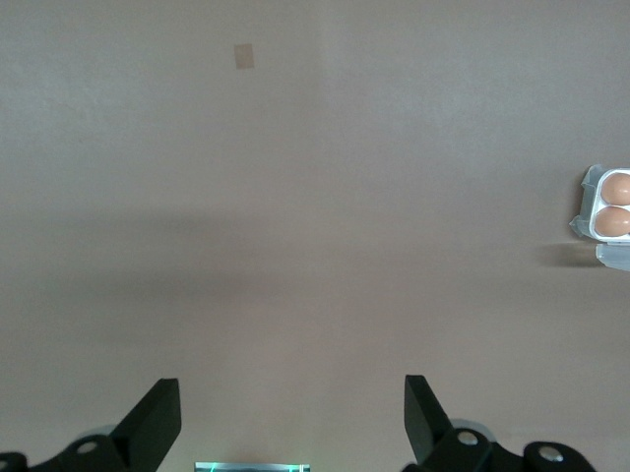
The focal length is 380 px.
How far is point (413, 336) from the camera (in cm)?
58.8
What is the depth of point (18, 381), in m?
0.595
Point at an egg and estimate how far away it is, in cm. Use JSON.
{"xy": [615, 187], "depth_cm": 49.4}
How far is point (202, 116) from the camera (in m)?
0.508
